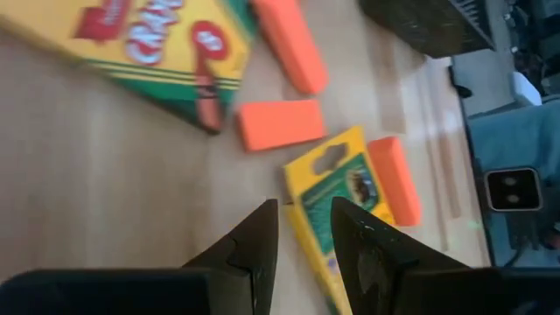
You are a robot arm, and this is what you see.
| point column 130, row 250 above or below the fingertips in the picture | Below. |
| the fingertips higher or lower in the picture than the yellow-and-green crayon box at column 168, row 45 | Lower. |
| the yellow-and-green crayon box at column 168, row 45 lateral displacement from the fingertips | Left: 5.3 centimetres. |
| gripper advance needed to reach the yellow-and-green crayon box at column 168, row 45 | 1.8 centimetres. |
